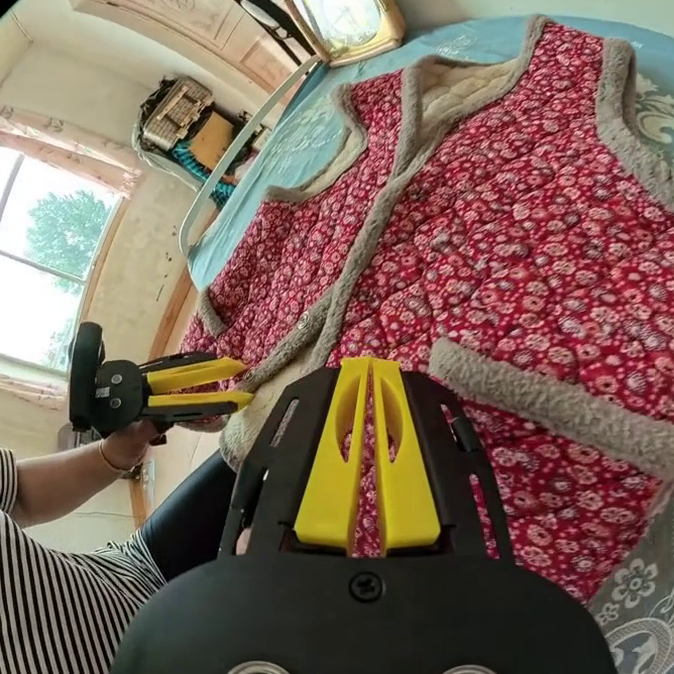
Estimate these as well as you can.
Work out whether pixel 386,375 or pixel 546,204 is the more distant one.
pixel 546,204
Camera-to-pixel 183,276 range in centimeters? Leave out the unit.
268.4
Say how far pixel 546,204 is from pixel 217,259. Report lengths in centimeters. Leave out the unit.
66.6
